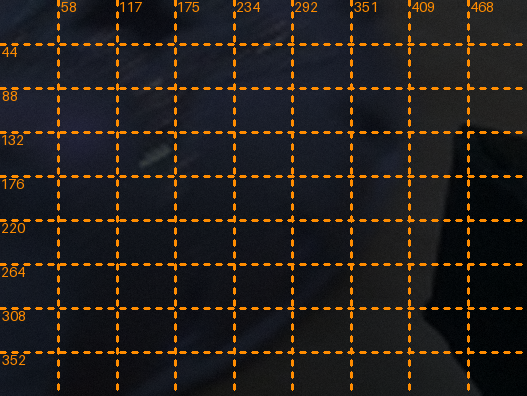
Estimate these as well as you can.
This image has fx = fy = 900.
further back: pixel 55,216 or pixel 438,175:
Pixel 438,175.
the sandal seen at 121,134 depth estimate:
4.8 inches.
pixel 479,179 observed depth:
3.8 inches.
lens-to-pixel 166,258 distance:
5.0 inches.
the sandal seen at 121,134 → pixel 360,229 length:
1.9 inches.
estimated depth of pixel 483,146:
3.9 inches.
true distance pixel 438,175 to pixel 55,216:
3.0 inches.
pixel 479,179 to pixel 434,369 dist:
2.3 inches.
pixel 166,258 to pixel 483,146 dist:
1.9 inches.
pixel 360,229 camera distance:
6.0 inches.
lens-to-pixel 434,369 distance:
5.8 inches.
